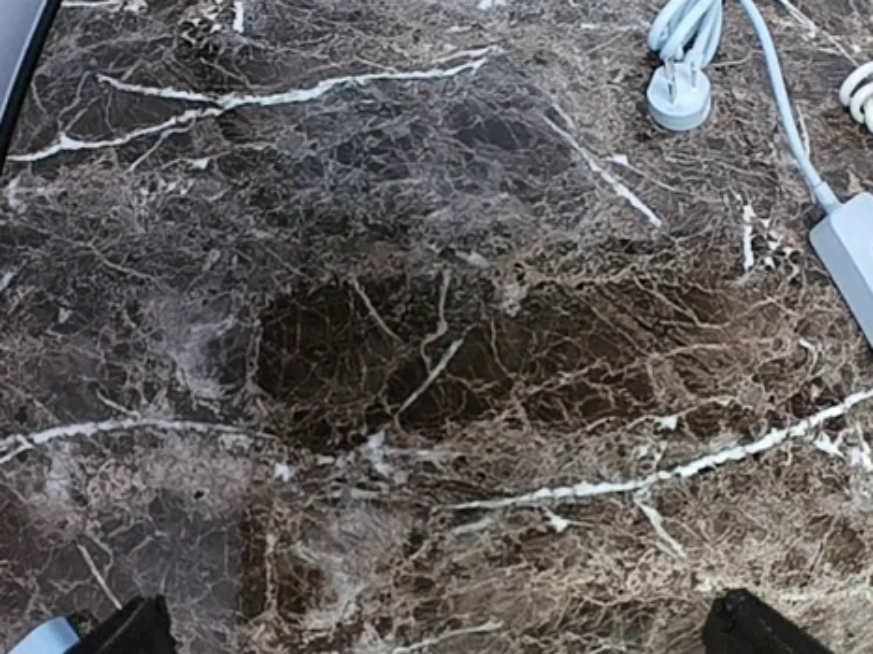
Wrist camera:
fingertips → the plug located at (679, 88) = 310 mm
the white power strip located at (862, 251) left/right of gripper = right
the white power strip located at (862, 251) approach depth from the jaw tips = 216 mm
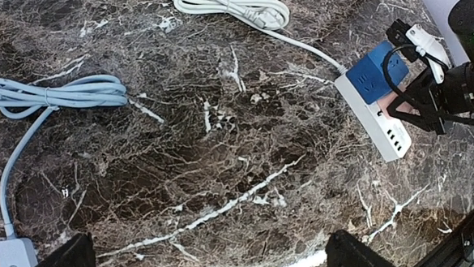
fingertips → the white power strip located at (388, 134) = 373 mm
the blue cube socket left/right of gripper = right
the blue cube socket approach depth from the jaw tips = 261 mm
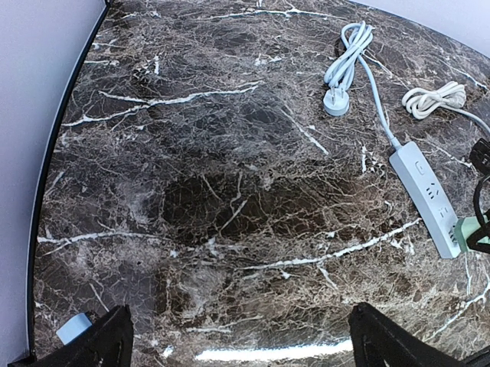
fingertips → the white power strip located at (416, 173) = 313 mm
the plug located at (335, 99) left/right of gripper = right
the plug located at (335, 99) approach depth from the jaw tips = 278 mm
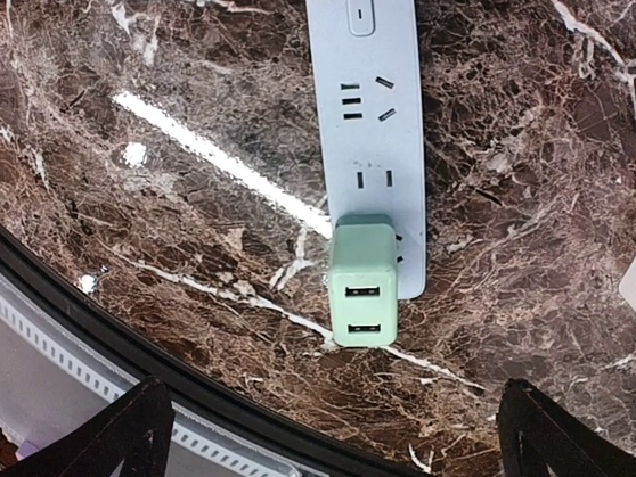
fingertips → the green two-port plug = 58 mm
